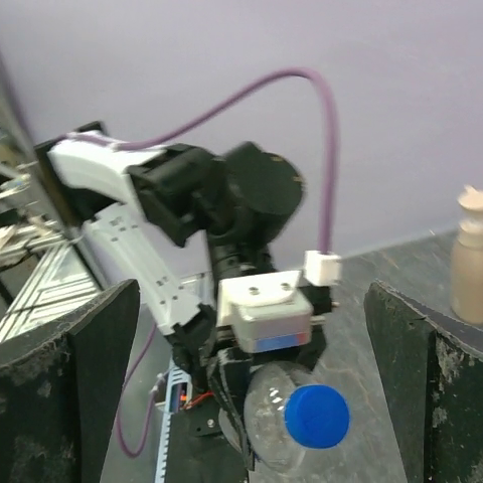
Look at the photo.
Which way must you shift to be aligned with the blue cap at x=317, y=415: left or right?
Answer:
Right.
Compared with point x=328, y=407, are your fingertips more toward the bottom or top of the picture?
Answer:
Top.
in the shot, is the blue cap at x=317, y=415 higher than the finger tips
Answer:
No.
